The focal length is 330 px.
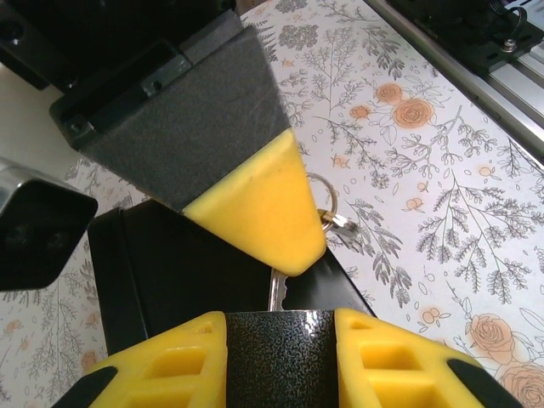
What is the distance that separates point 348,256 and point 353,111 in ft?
0.564

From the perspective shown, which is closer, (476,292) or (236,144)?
(236,144)

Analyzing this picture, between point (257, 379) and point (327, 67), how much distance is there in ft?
1.363

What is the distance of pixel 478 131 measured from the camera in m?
0.315

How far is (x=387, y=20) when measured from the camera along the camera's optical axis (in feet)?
1.426

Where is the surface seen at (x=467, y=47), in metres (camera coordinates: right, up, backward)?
(0.207, 0.169, -0.351)

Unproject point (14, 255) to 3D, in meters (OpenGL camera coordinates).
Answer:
(-0.090, -0.018, -0.114)

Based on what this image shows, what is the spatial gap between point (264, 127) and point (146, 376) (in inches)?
2.44

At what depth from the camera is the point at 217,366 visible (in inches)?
2.50

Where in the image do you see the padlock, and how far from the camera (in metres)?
(280,361), 0.082 metres

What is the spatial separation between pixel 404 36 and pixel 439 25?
1.68 inches

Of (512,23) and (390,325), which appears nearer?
(390,325)

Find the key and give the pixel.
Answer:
(278, 293)

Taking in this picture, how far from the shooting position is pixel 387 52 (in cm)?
40.1

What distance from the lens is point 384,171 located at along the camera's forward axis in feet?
1.085

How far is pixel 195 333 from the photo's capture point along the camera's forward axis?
0.077 meters

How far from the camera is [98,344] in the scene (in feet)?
1.171

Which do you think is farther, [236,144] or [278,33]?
[278,33]

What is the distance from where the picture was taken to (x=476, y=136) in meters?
0.313
